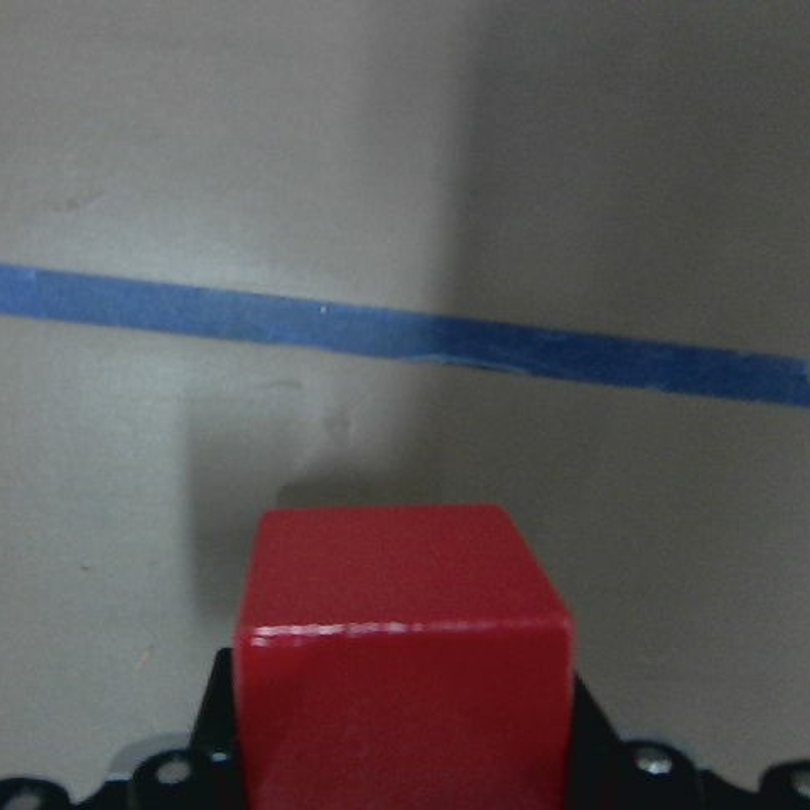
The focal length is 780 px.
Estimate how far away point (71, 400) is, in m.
0.165
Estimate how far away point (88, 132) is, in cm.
15.3
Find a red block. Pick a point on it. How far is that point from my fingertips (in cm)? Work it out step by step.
Where the fingertips would meet: at (385, 688), depth ≈ 16.0 cm
Red block: at (405, 633), depth ≈ 10.9 cm
Forward = object depth - fingertip depth = 10.9 - 16.0 = -5.1 cm
Right of the fingertips ≈ -0.1 cm
Down from the fingertips ≈ -2.6 cm
Distance = √(forward² + right² + down²) = √((-5.1)² + (-0.1)² + (-2.6)²) = 5.7 cm
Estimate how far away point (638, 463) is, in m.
0.167
